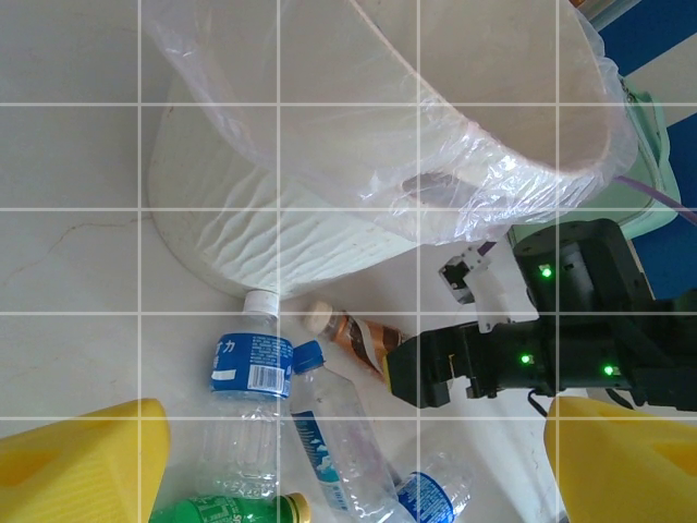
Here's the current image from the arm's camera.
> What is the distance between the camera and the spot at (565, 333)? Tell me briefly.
Maybe 11.9 inches.
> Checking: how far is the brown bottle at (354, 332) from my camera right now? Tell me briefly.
Somewhere near 17.4 inches.
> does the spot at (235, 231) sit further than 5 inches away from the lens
Yes.
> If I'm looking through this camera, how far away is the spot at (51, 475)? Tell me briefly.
I'd estimate 2.5 inches.
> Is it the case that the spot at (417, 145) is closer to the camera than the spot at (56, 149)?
Yes.
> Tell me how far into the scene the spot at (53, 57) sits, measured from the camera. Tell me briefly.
15.1 inches.
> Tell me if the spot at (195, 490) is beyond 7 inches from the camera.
Yes.
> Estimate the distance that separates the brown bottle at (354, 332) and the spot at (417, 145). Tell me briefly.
That's roughly 11.5 inches.
